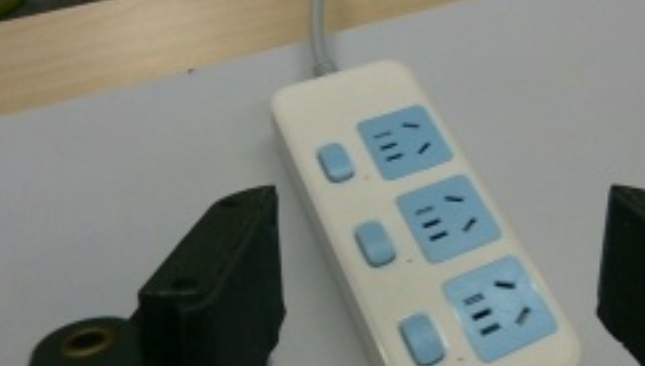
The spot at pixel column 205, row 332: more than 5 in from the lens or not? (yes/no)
no
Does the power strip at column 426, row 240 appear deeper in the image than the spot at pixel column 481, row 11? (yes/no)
no
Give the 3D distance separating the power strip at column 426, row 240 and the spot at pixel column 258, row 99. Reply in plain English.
That's roughly 5.0 in.
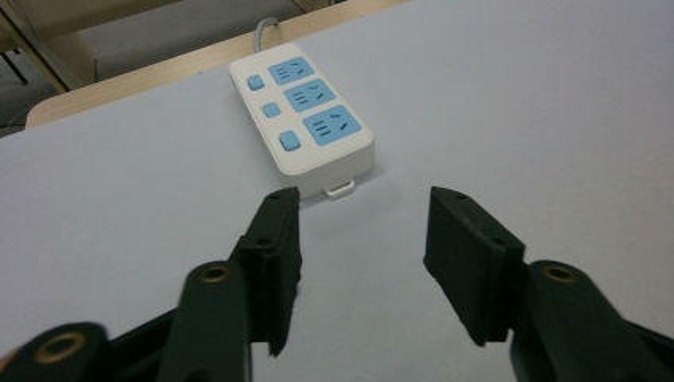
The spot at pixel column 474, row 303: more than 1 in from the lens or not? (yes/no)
yes
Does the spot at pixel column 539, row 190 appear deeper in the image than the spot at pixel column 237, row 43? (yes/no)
no
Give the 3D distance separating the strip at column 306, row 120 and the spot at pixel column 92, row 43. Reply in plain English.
That's roughly 88.9 in.
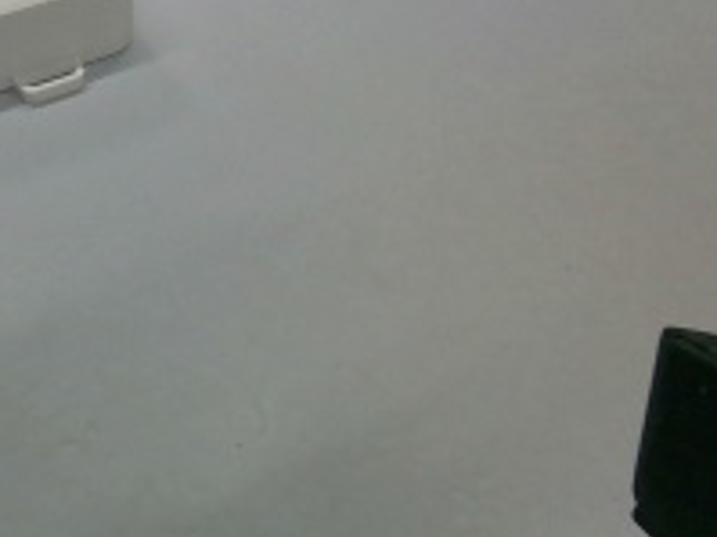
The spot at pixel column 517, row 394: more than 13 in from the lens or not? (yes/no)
no
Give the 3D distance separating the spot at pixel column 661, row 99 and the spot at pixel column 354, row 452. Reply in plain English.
That's roughly 6.9 in.
